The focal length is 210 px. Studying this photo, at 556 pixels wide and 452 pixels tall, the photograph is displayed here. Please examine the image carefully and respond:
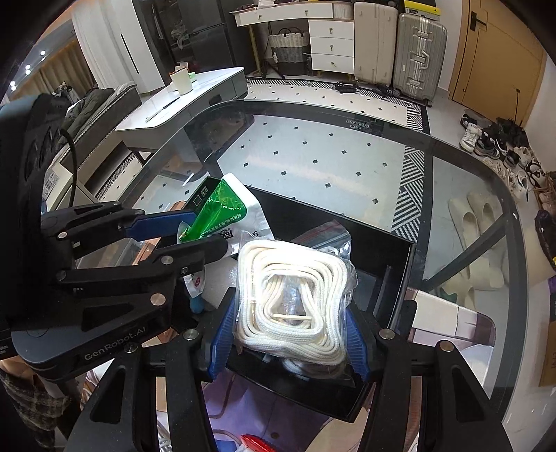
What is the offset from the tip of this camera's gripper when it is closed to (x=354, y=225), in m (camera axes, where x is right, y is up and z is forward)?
(0.044, 0.047, 0.009)

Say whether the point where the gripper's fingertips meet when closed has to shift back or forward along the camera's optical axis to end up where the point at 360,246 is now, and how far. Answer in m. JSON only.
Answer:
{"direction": "forward", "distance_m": 0.025}

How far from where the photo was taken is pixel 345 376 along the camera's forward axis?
0.102 meters

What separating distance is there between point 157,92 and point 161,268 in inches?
131.11

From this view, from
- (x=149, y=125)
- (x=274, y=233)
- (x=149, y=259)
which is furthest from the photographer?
(x=149, y=125)

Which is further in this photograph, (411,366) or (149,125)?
(149,125)

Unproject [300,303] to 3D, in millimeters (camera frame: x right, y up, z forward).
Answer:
(6, -32, 108)

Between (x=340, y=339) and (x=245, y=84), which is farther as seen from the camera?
(x=245, y=84)

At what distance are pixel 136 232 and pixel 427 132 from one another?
4.593 feet

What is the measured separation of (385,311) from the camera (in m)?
0.117

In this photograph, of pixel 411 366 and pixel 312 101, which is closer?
pixel 411 366

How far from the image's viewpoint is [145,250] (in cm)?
23.2

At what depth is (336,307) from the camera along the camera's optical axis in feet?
0.338

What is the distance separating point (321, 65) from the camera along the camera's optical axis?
1.248 metres

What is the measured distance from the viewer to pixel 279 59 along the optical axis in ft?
4.547

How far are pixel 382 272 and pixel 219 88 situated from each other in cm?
100.5

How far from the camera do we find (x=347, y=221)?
5.48 inches

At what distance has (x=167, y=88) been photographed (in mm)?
882

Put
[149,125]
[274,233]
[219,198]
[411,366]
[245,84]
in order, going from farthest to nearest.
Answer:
[245,84]
[149,125]
[274,233]
[219,198]
[411,366]

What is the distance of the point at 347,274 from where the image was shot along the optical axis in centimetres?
11.0

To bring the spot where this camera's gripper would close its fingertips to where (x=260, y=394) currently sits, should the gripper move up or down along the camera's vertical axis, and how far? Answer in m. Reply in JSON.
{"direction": "down", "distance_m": 0.097}

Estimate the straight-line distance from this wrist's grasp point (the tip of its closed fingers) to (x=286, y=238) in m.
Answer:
0.084

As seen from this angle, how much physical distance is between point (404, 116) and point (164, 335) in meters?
1.488

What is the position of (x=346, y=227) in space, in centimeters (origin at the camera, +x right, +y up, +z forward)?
(4.0, 0.9, 14.5)

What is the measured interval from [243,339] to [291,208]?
97 mm

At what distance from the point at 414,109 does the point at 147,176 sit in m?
1.586

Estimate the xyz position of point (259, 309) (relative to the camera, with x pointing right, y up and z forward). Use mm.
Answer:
(-15, -35, 105)
